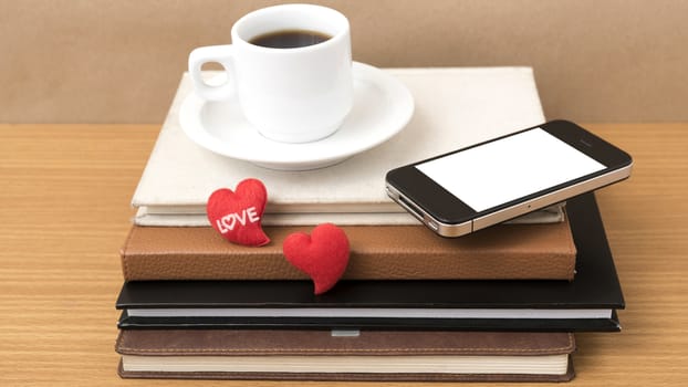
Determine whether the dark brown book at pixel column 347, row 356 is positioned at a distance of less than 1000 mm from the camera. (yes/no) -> Yes.
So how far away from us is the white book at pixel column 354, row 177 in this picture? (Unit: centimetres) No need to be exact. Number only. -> 65
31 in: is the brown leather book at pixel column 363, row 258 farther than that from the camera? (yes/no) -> No.
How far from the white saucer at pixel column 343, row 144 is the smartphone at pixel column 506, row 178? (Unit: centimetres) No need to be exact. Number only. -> 8
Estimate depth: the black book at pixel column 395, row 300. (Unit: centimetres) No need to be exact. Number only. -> 61
